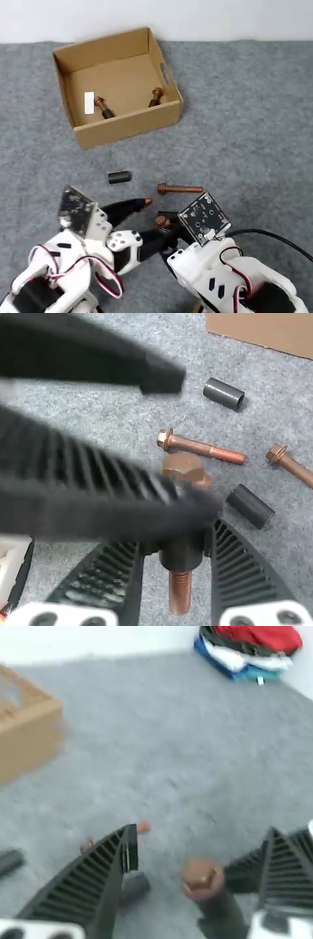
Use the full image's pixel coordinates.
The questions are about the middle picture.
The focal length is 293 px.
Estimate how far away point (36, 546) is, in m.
0.23
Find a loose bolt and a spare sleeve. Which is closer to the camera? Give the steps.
Loose bolt: at (201, 449), depth ≈ 24.5 cm
Spare sleeve: at (250, 505), depth ≈ 21.8 cm
Comparison: 21.8 < 24.5
Closer to the camera: spare sleeve
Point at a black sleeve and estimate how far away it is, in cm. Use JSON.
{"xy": [182, 555], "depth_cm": 11.7}
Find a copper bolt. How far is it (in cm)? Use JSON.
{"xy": [185, 471], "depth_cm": 9.3}
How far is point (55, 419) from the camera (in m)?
0.27
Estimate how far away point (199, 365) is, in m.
0.29
